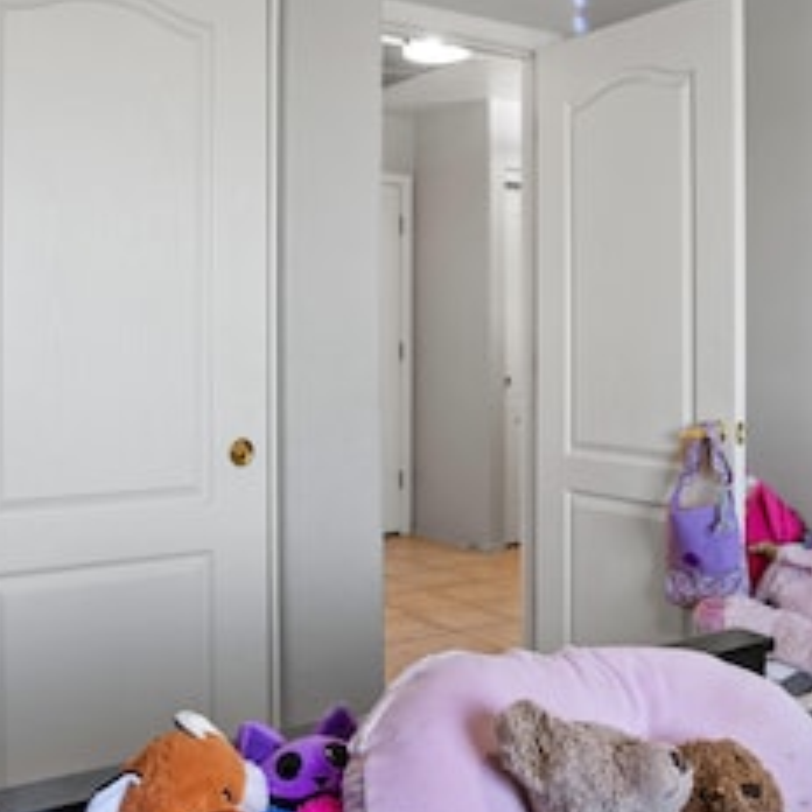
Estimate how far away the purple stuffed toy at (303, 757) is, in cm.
123.1
